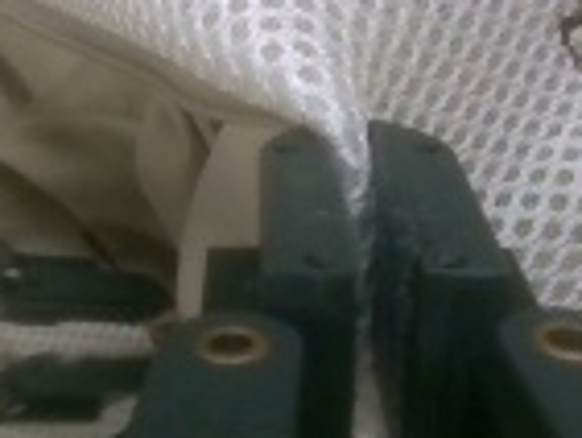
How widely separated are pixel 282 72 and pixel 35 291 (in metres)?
0.113

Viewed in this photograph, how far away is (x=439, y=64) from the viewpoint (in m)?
0.131

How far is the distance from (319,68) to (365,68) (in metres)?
0.013

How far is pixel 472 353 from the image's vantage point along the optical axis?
7.9 centimetres

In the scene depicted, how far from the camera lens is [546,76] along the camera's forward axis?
14.2cm

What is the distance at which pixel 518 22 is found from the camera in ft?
0.484

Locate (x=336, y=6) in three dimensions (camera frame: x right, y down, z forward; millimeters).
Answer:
(6, -29, 120)

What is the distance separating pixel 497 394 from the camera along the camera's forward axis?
0.072 meters

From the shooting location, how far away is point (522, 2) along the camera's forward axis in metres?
0.150

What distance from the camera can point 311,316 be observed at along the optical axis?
0.079m

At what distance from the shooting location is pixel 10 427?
205mm

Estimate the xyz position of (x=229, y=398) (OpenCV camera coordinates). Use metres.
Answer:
(-0.004, 0.013, 0.065)

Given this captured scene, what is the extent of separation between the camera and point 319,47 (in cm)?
11.1

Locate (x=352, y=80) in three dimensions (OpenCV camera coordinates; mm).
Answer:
(8, -18, 116)
